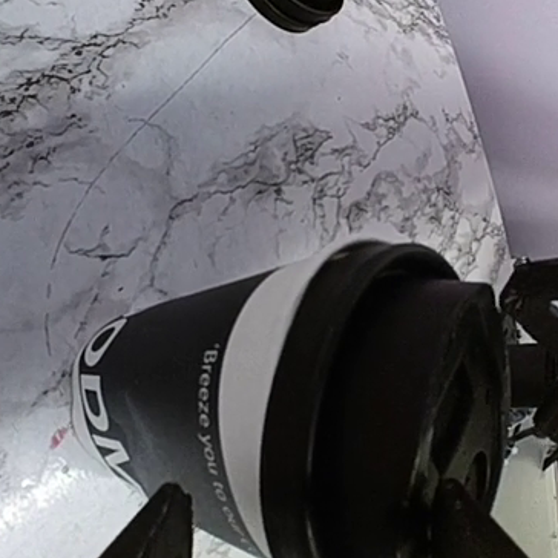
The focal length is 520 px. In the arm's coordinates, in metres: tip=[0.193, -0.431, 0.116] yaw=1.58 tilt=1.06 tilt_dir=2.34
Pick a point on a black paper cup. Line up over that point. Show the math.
Black paper cup: pixel (166, 396)
Spot straight below the gripper: (134, 460)
Offset right in the picture ≈ -0.013 m, after correcting for the viewing angle (in raw pixels, the point is right of the landing spot)
Offset up in the picture ≈ 0.021 m
Picture right, in the arm's axes = (cos(yaw), sin(yaw)) = (cos(1.58), sin(1.58)) = (-0.009, 1.000)
Picture up, in the arm's axes = (-sin(yaw), cos(yaw)) = (-1.000, -0.009)
Move = offset right × picture right + offset up × picture up = -0.013 × (-0.009, 1.000) + 0.021 × (-1.000, -0.009) = (-0.021, -0.013) m
Target = tip + move = (0.193, -0.431) + (-0.021, -0.013) = (0.172, -0.444) m
Length of the move = √((-0.021)² + (-0.013)²) = 0.025 m
Lined up before moving (within 0.02 m)? 0.025 ≥ 0.02, so no
